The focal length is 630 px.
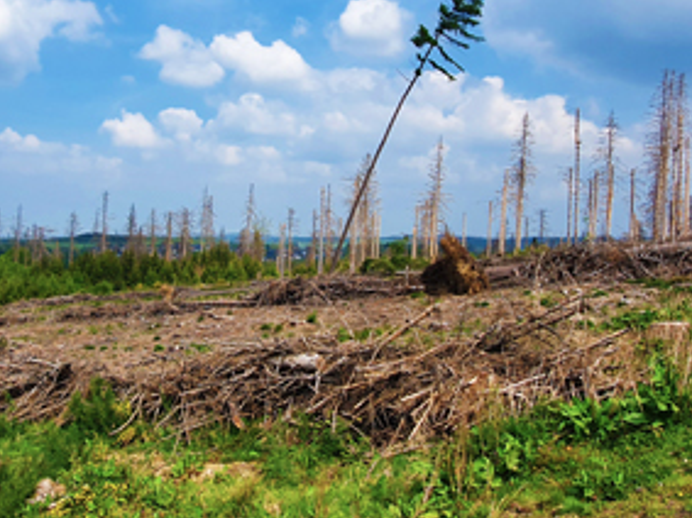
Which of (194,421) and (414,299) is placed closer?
(194,421)

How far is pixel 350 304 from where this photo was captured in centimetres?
1694

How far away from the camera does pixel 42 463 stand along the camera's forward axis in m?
6.93

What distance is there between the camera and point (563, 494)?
18.4 ft

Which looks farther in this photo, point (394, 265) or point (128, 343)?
point (394, 265)

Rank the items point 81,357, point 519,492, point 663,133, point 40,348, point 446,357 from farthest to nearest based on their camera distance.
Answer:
point 663,133, point 40,348, point 81,357, point 446,357, point 519,492

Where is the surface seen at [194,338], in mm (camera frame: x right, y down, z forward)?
(-3346, 1690, 13137)

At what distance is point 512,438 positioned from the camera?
6.51 m

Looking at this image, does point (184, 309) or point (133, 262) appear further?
point (133, 262)

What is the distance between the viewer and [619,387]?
7.61 meters

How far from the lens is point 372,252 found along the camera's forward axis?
72.8 m

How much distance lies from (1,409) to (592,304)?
446 inches

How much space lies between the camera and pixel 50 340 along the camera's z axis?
52.7ft

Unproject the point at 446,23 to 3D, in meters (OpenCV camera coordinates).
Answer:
(3.11, -7.93, 21.55)

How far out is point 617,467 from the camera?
5963 millimetres

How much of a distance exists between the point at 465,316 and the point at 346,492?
7157mm

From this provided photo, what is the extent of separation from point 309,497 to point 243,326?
919 centimetres

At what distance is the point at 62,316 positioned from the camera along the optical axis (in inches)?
876

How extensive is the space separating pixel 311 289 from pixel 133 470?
12.3 meters

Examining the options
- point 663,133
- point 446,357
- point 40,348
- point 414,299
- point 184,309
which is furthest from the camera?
point 663,133

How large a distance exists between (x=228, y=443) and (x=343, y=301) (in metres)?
10.4

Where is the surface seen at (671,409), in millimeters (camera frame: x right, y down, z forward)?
(3204, 1521, 7035)

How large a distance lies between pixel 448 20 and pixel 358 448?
17845 millimetres
